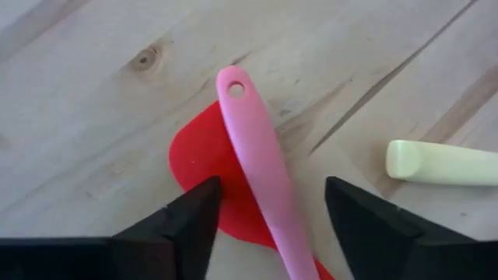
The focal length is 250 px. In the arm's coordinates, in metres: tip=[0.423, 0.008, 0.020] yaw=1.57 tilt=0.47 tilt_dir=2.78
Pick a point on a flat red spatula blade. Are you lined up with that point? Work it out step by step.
Flat red spatula blade: pixel (198, 175)
Spot straight below the gripper: (274, 186)
Offset right in the picture ~ -0.033 m
Offset up in the picture ~ 0.005 m
Picture right, in the arm's axes = (cos(yaw), sin(yaw)) = (cos(1.57), sin(1.57)) = (0.001, 1.000)
Picture up, in the arm's axes = (-sin(yaw), cos(yaw)) = (-1.000, 0.001)
Move = offset right * picture right + offset up * picture up = -0.033 * (0.001, 1.000) + 0.005 * (-1.000, 0.001) = (-0.005, -0.033) m
Goal = tip + move = (0.423, 0.008) + (-0.005, -0.033) = (0.418, -0.025) m
Length of the move = sqrt((-0.005)**2 + (-0.033)**2) = 0.033 m
Lined up (within 0.02 m)? 0.033 >= 0.02, so no
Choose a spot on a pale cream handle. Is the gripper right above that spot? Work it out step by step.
Pale cream handle: pixel (443, 162)
Spot straight below the gripper: (274, 186)
Offset right in the picture ~ 0.077 m
Offset up in the picture ~ 0.010 m
Picture right, in the arm's axes = (cos(yaw), sin(yaw)) = (cos(1.57), sin(1.57)) = (0.001, 1.000)
Picture up, in the arm's axes = (-sin(yaw), cos(yaw)) = (-1.000, 0.001)
Move = offset right * picture right + offset up * picture up = 0.077 * (0.001, 1.000) + 0.010 * (-1.000, 0.001) = (-0.010, 0.077) m
Goal = tip + move = (0.423, 0.008) + (-0.010, 0.077) = (0.413, 0.085) m
Length of the move = sqrt((-0.010)**2 + 0.077**2) = 0.078 m
Lined up (within 0.02 m)? 0.078 >= 0.02, so no
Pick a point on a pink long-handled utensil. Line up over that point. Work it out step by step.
Pink long-handled utensil: pixel (257, 168)
Spot straight below the gripper: (274, 186)
Offset right in the picture ~ -0.011 m
Offset up in the picture ~ 0.008 m
Picture right, in the arm's axes = (cos(yaw), sin(yaw)) = (cos(1.57), sin(1.57)) = (0.001, 1.000)
Picture up, in the arm's axes = (-sin(yaw), cos(yaw)) = (-1.000, 0.001)
Move = offset right * picture right + offset up * picture up = -0.011 * (0.001, 1.000) + 0.008 * (-1.000, 0.001) = (-0.008, -0.011) m
Goal = tip + move = (0.423, 0.008) + (-0.008, -0.011) = (0.415, -0.003) m
Length of the move = sqrt((-0.008)**2 + (-0.011)**2) = 0.014 m
Lined up before the move (within 0.02 m)? 0.014 < 0.02, so yes
